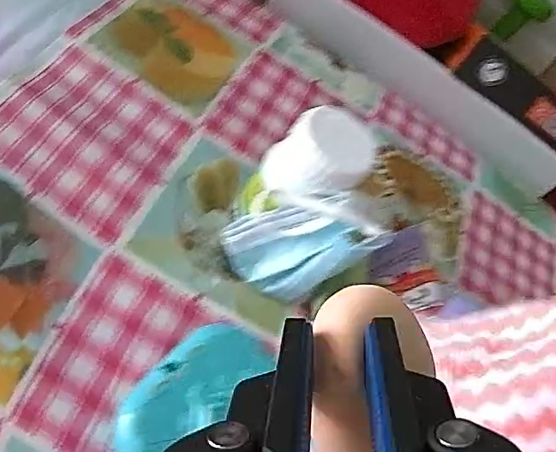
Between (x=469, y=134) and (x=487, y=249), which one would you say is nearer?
(x=487, y=249)

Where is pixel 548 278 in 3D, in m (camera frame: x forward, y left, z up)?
(0.477, -0.270, -0.055)

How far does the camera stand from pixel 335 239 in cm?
28.9

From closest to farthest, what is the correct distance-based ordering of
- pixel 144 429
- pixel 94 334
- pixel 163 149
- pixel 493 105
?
1. pixel 144 429
2. pixel 94 334
3. pixel 163 149
4. pixel 493 105

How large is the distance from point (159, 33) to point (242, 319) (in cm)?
25.2

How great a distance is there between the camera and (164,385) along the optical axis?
0.207 metres

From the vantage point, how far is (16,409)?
0.800ft

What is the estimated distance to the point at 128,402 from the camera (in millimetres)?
200

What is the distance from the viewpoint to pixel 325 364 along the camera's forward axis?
129 mm

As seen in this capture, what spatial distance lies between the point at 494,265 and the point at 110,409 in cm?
35.0

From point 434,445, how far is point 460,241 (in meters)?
0.397

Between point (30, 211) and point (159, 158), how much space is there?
0.102 meters

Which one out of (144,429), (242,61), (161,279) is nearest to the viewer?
(144,429)

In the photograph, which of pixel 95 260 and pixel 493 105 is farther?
pixel 493 105

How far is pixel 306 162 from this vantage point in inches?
11.75

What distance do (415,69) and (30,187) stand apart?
411mm

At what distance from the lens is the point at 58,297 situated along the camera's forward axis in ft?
0.933

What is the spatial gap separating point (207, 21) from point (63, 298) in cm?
28.7

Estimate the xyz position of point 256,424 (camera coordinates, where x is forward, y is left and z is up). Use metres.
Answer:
(0.089, 0.004, -0.035)

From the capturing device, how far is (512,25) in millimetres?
708

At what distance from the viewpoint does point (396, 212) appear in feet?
1.427

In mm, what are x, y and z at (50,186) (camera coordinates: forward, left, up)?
(311, 145, 23)

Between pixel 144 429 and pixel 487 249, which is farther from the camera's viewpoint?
pixel 487 249
